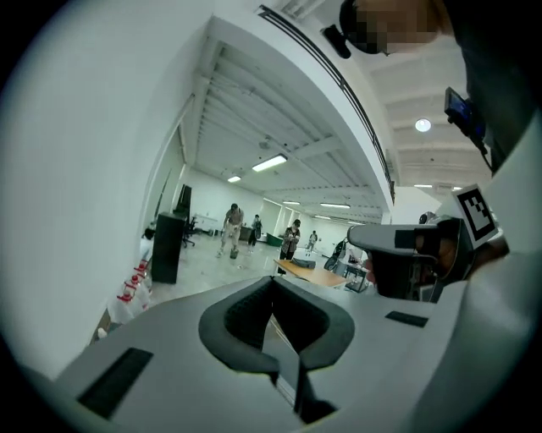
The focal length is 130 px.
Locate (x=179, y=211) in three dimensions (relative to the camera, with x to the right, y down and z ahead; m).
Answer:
(-3.091, -0.124, 3.800)

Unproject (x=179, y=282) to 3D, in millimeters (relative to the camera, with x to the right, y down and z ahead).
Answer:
(-1486, 1104, 1681)

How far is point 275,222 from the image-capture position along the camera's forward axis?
228.94 inches

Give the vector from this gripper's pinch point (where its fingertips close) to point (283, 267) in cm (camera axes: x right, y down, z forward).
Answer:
(20.5, 80.8, 189.6)

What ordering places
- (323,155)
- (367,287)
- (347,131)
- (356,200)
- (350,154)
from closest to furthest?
(347,131) → (350,154) → (323,155) → (367,287) → (356,200)

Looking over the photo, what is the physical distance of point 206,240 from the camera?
4538mm

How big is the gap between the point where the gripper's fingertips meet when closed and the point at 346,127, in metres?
1.719

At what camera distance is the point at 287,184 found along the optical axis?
4483 millimetres

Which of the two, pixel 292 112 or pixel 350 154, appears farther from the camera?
pixel 350 154

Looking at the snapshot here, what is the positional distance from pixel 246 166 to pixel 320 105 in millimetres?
3026

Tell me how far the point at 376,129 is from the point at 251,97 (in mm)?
2952

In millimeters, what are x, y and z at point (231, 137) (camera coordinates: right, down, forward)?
(-826, -1675, 2422)

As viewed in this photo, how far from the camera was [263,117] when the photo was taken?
169.2cm

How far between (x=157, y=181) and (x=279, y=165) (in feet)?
9.105

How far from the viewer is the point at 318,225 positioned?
19.479ft

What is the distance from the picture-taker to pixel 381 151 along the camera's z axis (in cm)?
247.6

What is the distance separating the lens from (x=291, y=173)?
11.497ft

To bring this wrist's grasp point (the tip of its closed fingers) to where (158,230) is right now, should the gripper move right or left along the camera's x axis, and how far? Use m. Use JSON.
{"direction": "left", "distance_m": 1.559}

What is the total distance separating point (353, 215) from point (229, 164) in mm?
5332

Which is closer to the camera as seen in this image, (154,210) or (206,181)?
(154,210)

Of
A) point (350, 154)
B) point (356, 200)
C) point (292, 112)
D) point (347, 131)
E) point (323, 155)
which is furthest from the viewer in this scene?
point (356, 200)

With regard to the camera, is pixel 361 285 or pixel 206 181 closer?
pixel 361 285

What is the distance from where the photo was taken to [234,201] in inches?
209.06

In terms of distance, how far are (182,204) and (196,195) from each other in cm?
67.3

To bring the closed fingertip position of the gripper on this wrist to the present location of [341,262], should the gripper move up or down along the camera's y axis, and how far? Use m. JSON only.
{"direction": "down", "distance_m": 1.086}

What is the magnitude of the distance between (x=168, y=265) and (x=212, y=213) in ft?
11.831

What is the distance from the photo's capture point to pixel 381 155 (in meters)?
2.481
